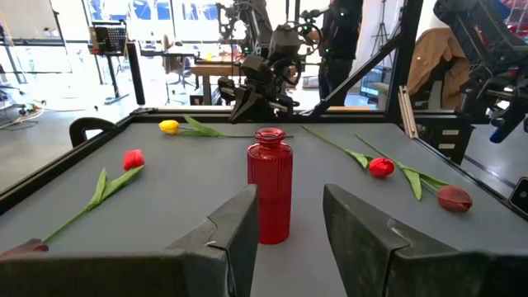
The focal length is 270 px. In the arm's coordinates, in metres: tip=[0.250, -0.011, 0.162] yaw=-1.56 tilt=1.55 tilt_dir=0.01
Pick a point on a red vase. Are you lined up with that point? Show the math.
Red vase: pixel (270, 153)
Where the gripper would land, going straight down: below the picture
Gap right in the picture ≈ -0.005 m
Gap up in the picture ≈ 0.167 m
Picture right, in the arm's axes = (cos(yaw), sin(yaw)) = (cos(-1.56), sin(-1.56)) = (0.011, -1.000)
Picture up, in the arm's axes = (-sin(yaw), cos(yaw)) = (1.000, 0.011)
Move = gap right × picture right + gap up × picture up = -0.005 × (0.011, -1.000) + 0.167 × (1.000, 0.011) = (0.167, 0.007) m
Target = tip + move = (0.250, -0.011) + (0.167, 0.007) = (0.417, -0.004) m
Distance to move = √(0.167² + 0.007²) = 0.167 m
Lined up (within 0.02 m)? 0.167 ≥ 0.02, so no
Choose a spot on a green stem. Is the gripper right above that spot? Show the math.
Green stem: pixel (59, 230)
Where the gripper would land, going straight down: below the picture
Gap right in the picture ≈ -0.271 m
Gap up in the picture ≈ 0.184 m
Picture right, in the arm's axes = (cos(yaw), sin(yaw)) = (cos(-1.56), sin(-1.56)) = (0.011, -1.000)
Picture up, in the arm's axes = (-sin(yaw), cos(yaw)) = (1.000, 0.011)
Move = gap right × picture right + gap up × picture up = -0.271 × (0.011, -1.000) + 0.184 × (1.000, 0.011) = (0.181, 0.273) m
Target = tip + move = (0.250, -0.011) + (0.181, 0.273) = (0.431, 0.262) m
Distance to move = √(0.181² + 0.273²) = 0.328 m
Lined up (within 0.02 m)? 0.328 ≥ 0.02, so no
